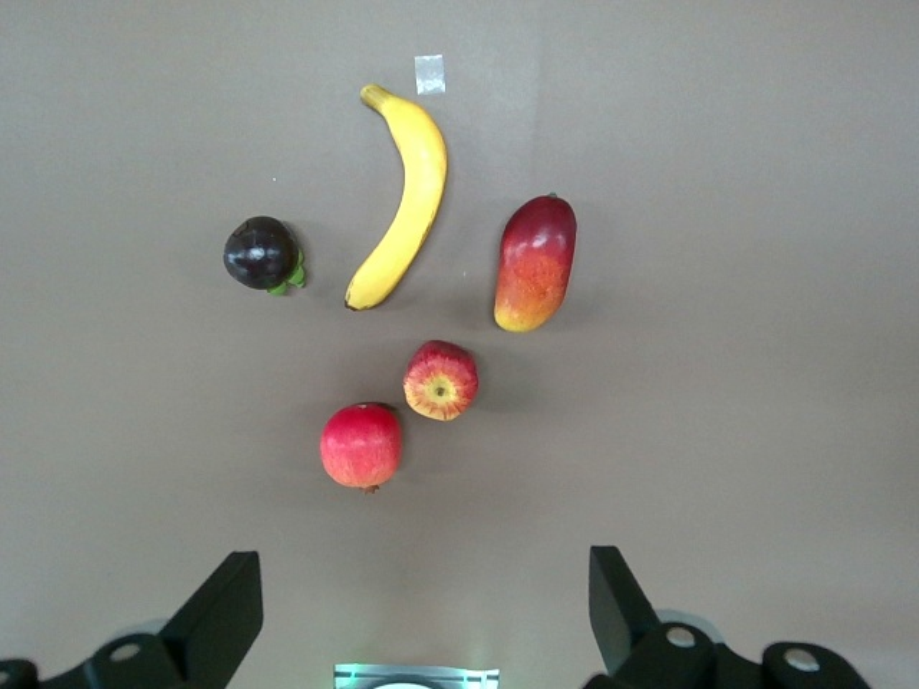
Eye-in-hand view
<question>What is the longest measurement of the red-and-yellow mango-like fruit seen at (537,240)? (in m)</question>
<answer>0.116</answer>
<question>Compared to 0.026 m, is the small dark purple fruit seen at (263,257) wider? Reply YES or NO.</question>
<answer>YES.</answer>
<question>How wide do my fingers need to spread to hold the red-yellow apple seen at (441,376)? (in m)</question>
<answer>0.063</answer>
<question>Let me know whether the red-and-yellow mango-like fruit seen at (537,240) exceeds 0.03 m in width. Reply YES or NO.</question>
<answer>YES.</answer>
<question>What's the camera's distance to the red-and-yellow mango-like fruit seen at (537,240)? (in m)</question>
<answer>0.453</answer>
